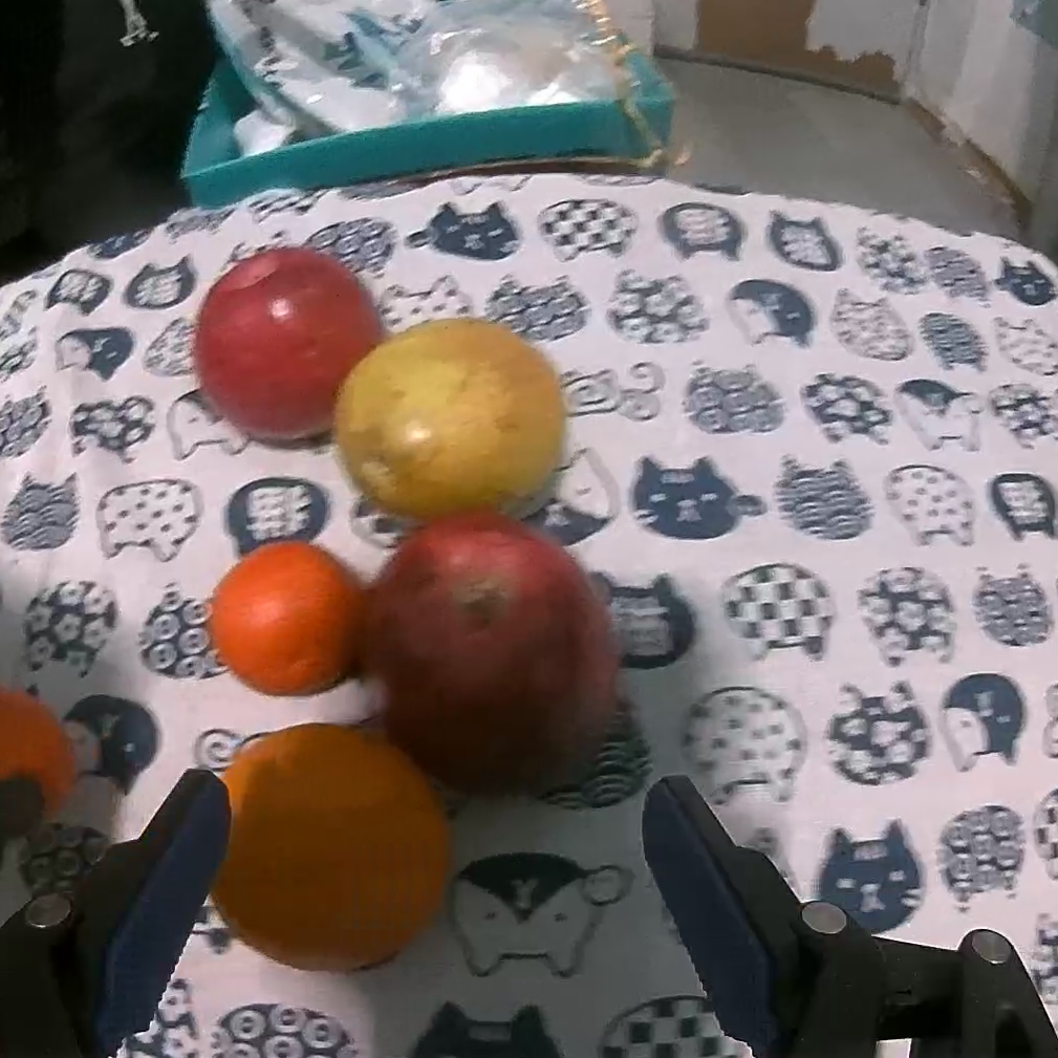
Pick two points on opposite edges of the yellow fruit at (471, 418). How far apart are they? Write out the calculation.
Real size ≈ 6.6 cm
Endpoints: (334, 427), (568, 412)
Apparent size = sqrt((568 - 334)^2 + (427 - 412)^2) = 234 px
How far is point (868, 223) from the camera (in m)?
0.22
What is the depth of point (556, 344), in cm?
23.7
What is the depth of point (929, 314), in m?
0.21
